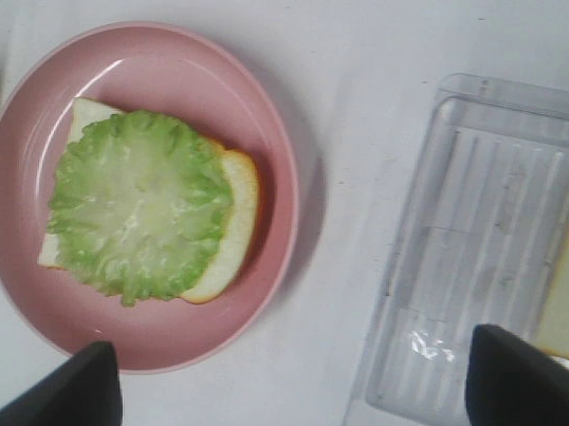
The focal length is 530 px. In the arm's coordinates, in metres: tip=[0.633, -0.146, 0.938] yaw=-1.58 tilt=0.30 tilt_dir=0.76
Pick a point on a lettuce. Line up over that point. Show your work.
Lettuce: at (136, 206)
Spot straight below the gripper: (348, 237)
Error right in the image ≈ -0.124 m
Error up in the image ≈ 0.018 m
Image right, in the arm's axes = (cos(yaw), sin(yaw)) = (cos(-1.58), sin(-1.58)) = (-0.009, -1.000)
Image up, in the arm's axes = (-sin(yaw), cos(yaw)) = (1.000, -0.009)
Move = error right × image right + error up × image up = -0.124 × (-0.009, -1.000) + 0.018 × (1.000, -0.009) = (0.019, 0.124) m
Goal = tip + move = (0.633, -0.146) + (0.019, 0.124) = (0.652, -0.022) m
Distance to move = √(0.019² + 0.124²) = 0.125 m
Lined up to begin with (within 0.02 m)? 0.125 ≥ 0.02, so no
